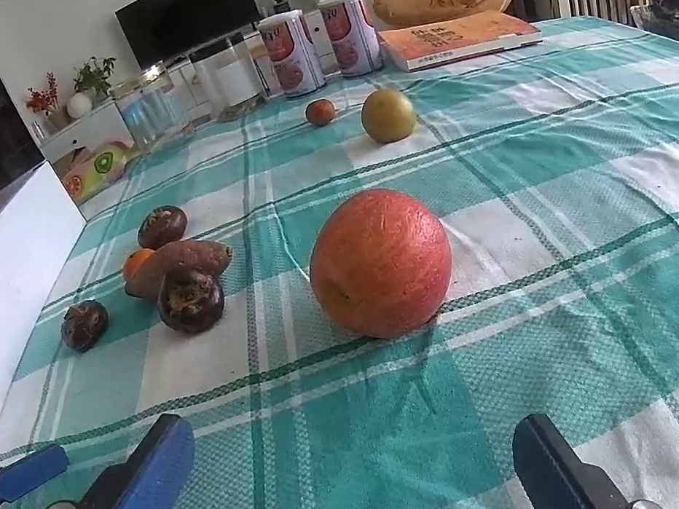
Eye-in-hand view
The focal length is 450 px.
With scissors working down from the picture's top, which of the apple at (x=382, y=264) or the book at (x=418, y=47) do they reach first?
A: the book B: the apple
A
Which way should a virtual pan shift the view, left or right, so that the sweet potato drifts toward the edge?
A: right B: left
A
Comparing closeness to the camera, which of these claims is a mistake: the book is nearer or the dark purple-brown round fruit at (x=87, y=320) is nearer?
A: the book is nearer B: the dark purple-brown round fruit is nearer
A
Is the sign of range_to(the sweet potato) minus range_to(the apple) negative or positive?
A: positive B: negative
A
Is a leftward move in the image the correct choice for getting from the dark purple-brown round fruit at (x=87, y=320) to the sweet potato?
A: no B: yes
A
To make the book bump the dark purple-brown round fruit at (x=87, y=320) by a sideways shove, should the shove go rightward or leftward, as the camera sees it?
A: rightward B: leftward
B
